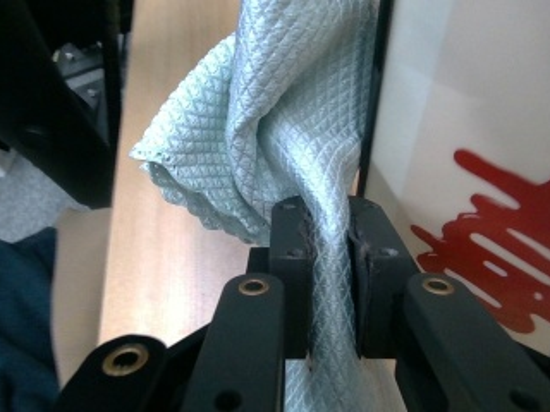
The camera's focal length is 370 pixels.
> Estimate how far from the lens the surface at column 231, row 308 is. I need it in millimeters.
65 millimeters
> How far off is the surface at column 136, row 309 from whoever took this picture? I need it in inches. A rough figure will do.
7 inches
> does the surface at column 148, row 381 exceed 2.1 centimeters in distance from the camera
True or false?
True
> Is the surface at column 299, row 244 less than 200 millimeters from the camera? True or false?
True
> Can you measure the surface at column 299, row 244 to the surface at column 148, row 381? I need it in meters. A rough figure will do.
0.04 meters
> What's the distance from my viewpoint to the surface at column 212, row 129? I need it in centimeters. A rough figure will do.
10 centimeters
